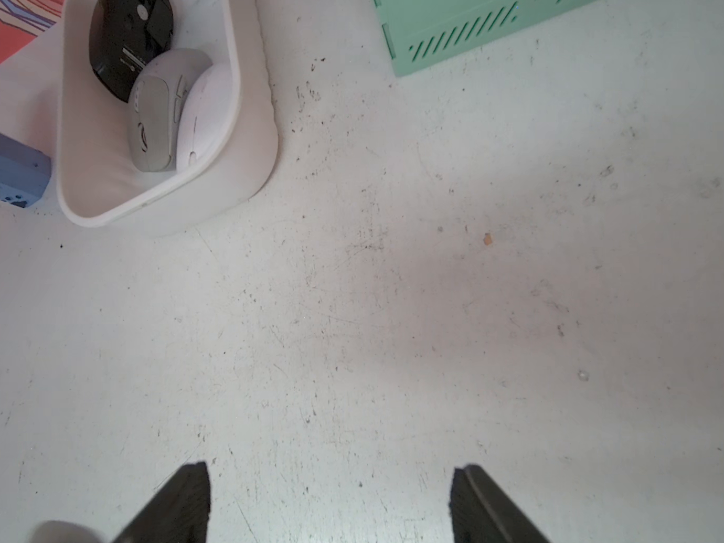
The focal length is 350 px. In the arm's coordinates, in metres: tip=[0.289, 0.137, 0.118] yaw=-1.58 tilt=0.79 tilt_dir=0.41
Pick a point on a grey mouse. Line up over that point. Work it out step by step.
Grey mouse: at (162, 85)
Spot straight below the gripper: (415, 432)
Gap right in the picture ≈ -0.179 m
Gap up in the picture ≈ 0.234 m
Picture right, in the arm's axes = (cos(yaw), sin(yaw)) = (cos(-1.58), sin(-1.58)) = (-0.009, -1.000)
Picture up, in the arm's axes = (-sin(yaw), cos(yaw)) = (1.000, -0.009)
Move = gap right × picture right + gap up × picture up = -0.179 × (-0.009, -1.000) + 0.234 × (1.000, -0.009) = (0.236, 0.177) m
New position = tip + move = (0.289, 0.137) + (0.236, 0.177) = (0.525, 0.314) m
Length of the move = √(0.236² + 0.177²) = 0.295 m
Lined up before the move (within 0.02 m)? 0.295 ≥ 0.02, so no
